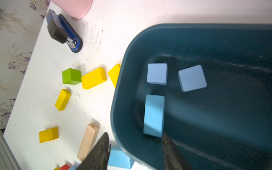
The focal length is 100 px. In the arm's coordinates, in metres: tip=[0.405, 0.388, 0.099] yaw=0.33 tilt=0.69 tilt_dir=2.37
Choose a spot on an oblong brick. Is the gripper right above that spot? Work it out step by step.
Oblong brick: pixel (154, 115)
Going straight down, the gripper lands at: (149, 124)
Gap right in the picture ≈ 0.006 m
Gap up in the picture ≈ 0.013 m
Picture right, in the arm's axes = (cos(yaw), sin(yaw)) = (cos(0.33), sin(0.33)) = (0.946, 0.324)
Picture up, in the arm's axes = (-sin(yaw), cos(yaw)) = (-0.324, 0.946)
Move = gap right × picture right + gap up × picture up = 0.006 × (0.946, 0.324) + 0.013 × (-0.324, 0.946) = (0.001, 0.014) m
Goal = tip + move = (0.405, 0.388) + (0.001, 0.014) = (0.406, 0.402) m
Distance to move = √(0.001² + 0.014²) = 0.014 m
Lined up (within 0.02 m)? 0.014 < 0.02, so yes
